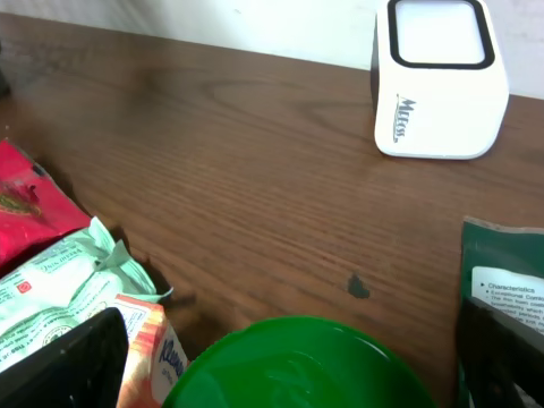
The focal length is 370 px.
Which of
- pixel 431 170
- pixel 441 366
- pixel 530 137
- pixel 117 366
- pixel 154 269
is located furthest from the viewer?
pixel 530 137

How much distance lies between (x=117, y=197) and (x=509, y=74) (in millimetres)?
369

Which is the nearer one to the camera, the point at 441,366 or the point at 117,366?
the point at 117,366

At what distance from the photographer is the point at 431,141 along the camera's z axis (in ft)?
0.88

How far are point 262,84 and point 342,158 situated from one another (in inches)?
5.90

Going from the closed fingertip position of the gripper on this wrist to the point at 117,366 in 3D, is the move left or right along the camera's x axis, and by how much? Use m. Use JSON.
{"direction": "left", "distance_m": 0.037}

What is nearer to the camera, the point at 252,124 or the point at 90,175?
the point at 90,175

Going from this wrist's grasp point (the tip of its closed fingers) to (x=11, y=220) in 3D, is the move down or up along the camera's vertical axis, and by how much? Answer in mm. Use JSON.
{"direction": "up", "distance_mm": 25}

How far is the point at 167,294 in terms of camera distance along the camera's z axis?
199 mm

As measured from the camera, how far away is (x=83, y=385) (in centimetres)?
7.0

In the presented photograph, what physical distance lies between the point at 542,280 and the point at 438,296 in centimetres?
5.5

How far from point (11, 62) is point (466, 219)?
20.98 inches

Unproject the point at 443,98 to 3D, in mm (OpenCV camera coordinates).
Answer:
(118, -73, 248)

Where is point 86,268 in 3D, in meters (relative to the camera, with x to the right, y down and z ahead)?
(-0.092, 0.032, 0.185)

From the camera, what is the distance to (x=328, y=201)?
251 millimetres

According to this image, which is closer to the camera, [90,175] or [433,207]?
[433,207]

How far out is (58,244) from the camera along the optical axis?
206mm

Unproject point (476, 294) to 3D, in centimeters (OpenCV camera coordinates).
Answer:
(10.6, 4.7, 18.6)

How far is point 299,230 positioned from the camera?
0.23m

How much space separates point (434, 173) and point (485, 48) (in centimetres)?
9.6

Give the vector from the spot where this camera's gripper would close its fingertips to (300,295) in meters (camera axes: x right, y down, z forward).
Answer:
(0.013, 0.015, 0.103)

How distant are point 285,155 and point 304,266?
4.33 inches

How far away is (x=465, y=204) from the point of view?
24.2 cm

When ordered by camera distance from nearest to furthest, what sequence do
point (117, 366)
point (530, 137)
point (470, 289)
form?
point (117, 366) → point (470, 289) → point (530, 137)

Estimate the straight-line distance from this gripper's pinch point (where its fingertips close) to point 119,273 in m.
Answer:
0.12

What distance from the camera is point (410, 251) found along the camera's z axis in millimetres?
215

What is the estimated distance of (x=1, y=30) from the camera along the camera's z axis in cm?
55.4
